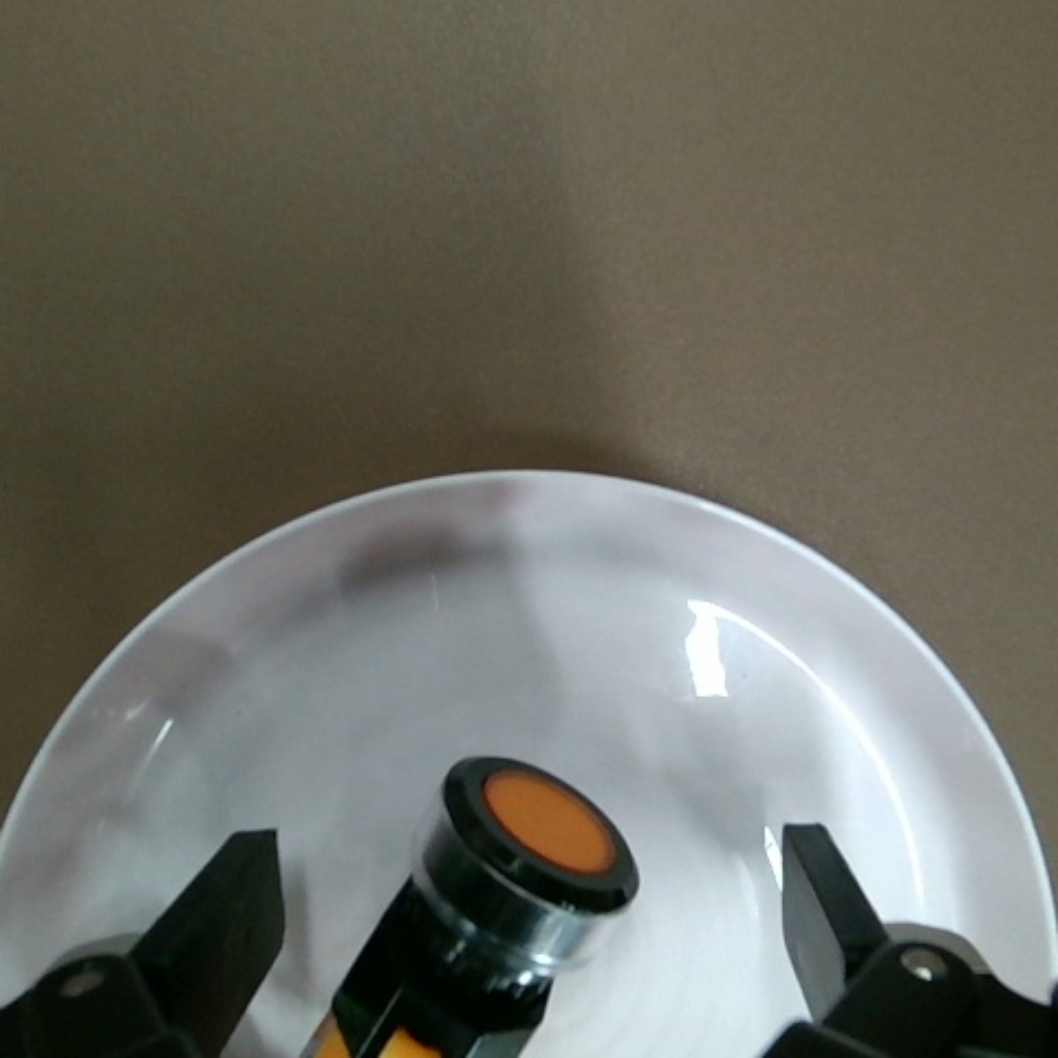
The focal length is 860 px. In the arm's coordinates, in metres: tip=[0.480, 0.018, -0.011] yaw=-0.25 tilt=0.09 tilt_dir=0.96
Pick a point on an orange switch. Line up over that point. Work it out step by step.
Orange switch: pixel (519, 871)
Going straight down, the gripper lands at: (531, 842)
Error right in the picture ≈ -0.001 m
Error up in the picture ≈ 0.012 m (measured parallel to the ground, though from here the point appears below the landing spot)
Picture right, in the arm's axes = (cos(yaw), sin(yaw)) = (cos(-0.25), sin(-0.25)) = (0.969, -0.247)
Picture up, in the arm's axes = (-sin(yaw), cos(yaw)) = (0.247, 0.969)
Move = error right × picture right + error up × picture up = -0.001 × (0.969, -0.247) + 0.012 × (0.247, 0.969) = (0.002, 0.012) m
Goal = tip + move = (0.480, 0.018) + (0.002, 0.012) = (0.482, 0.030) m
Distance to move = √(0.002² + 0.012²) = 0.012 m
Lined up before moving (within 0.02 m)? 0.012 < 0.02, so yes
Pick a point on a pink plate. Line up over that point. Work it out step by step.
Pink plate: pixel (803, 664)
Going straight down, the gripper lands at: (531, 842)
Error right in the picture ≈ 0.050 m
Error up in the picture ≈ 0.035 m
Picture right, in the arm's axes = (cos(yaw), sin(yaw)) = (cos(-0.25), sin(-0.25)) = (0.969, -0.247)
Picture up, in the arm's axes = (-sin(yaw), cos(yaw)) = (0.247, 0.969)
Move = error right × picture right + error up × picture up = 0.050 × (0.969, -0.247) + 0.035 × (0.247, 0.969) = (0.057, 0.022) m
Goal = tip + move = (0.480, 0.018) + (0.057, 0.022) = (0.537, 0.040) m
Distance to move = √(0.057² + 0.022²) = 0.061 m
Lined up before moving (within 0.02 m)? 0.061 ≥ 0.02, so no
